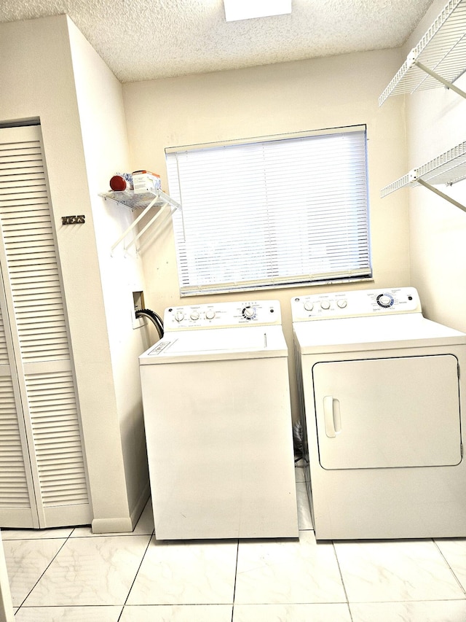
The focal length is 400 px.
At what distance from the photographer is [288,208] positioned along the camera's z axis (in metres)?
2.60

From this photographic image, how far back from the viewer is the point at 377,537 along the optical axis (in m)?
1.81

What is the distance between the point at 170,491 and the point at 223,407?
0.50 metres

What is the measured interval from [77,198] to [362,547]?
82.3 inches

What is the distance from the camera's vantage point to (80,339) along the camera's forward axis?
6.53ft

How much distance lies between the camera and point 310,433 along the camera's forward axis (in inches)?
71.1

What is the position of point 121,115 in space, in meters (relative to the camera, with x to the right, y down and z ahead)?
(-0.70, -1.22, 2.49)

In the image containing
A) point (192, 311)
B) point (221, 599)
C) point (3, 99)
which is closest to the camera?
point (221, 599)

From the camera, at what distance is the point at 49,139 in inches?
74.3

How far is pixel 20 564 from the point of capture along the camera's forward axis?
1.89 meters

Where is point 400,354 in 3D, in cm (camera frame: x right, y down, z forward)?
(72, 19, 172)

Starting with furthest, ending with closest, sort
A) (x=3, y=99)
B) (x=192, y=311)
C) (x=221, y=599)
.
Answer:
(x=192, y=311) → (x=3, y=99) → (x=221, y=599)

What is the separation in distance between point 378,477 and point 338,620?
57 cm

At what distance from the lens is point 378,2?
1920mm

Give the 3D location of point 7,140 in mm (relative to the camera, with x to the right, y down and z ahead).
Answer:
(-1084, -819, 1912)

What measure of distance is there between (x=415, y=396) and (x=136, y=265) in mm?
1762

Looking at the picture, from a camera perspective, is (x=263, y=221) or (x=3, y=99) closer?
(x=3, y=99)

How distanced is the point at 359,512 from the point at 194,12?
2.44 meters

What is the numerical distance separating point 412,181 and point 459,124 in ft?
1.62

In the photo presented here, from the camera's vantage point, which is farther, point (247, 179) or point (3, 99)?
point (247, 179)

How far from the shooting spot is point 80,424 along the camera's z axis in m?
2.06

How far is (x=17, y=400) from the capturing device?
2.05 metres

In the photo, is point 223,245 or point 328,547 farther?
point 223,245
